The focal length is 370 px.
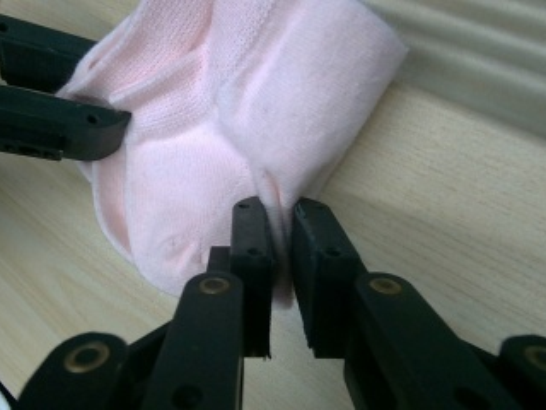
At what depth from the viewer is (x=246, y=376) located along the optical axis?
0.407 ft

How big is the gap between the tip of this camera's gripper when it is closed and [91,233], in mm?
82

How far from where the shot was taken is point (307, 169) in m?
0.085

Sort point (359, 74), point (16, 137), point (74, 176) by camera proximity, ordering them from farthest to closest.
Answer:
point (74, 176) → point (16, 137) → point (359, 74)

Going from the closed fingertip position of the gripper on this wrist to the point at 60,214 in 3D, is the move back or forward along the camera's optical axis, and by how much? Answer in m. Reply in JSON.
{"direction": "forward", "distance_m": 0.039}

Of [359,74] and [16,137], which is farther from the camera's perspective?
[16,137]

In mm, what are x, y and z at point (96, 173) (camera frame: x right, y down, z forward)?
(-56, -10, 114)

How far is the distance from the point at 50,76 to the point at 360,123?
9.8cm

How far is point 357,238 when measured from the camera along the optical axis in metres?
0.113

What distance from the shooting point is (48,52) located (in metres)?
0.107

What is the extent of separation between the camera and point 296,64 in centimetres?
8.1

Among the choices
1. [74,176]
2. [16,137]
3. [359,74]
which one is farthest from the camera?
[74,176]

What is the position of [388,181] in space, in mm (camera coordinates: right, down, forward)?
(33, -7, 110)

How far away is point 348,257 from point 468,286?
0.176 ft

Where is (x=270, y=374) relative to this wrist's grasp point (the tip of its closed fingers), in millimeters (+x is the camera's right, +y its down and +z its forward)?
(-1, 49, 9)

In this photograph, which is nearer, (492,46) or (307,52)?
(307,52)

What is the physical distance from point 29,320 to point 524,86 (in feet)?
0.656

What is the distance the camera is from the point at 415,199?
0.353ft

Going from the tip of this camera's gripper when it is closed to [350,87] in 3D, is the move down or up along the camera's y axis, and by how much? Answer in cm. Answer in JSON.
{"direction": "up", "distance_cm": 3.1}

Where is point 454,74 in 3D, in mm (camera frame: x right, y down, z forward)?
(49, -36, 104)

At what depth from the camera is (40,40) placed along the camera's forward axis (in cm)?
10.6

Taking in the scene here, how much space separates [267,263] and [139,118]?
60 millimetres

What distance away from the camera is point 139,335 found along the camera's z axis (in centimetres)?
13.8

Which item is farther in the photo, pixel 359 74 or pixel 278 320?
pixel 278 320

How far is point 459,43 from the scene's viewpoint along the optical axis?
104mm
